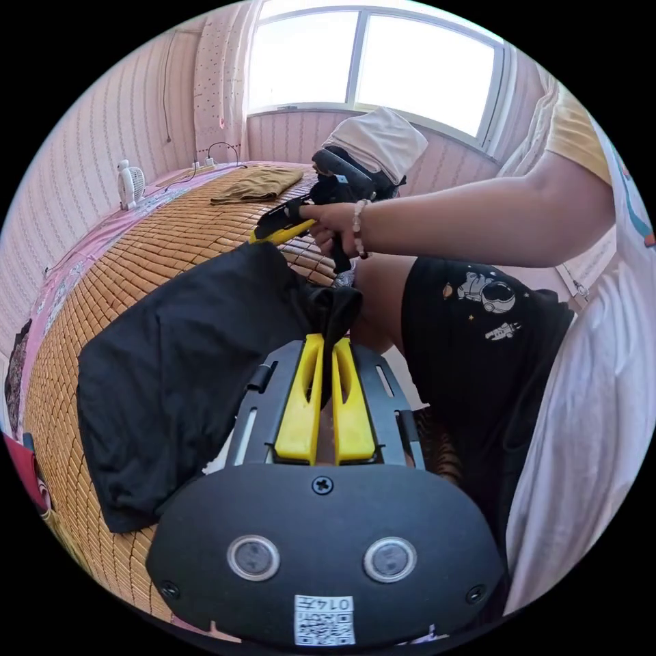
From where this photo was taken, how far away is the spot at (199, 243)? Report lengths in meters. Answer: around 0.347 meters
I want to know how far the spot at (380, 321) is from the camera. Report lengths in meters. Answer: around 0.309 meters
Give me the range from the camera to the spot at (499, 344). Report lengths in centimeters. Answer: around 15.9 centimeters
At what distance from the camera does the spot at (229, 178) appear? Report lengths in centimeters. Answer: around 63.8 centimeters
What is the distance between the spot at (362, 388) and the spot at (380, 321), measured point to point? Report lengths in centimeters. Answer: around 23.8 centimeters
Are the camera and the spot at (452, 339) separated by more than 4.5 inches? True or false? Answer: true
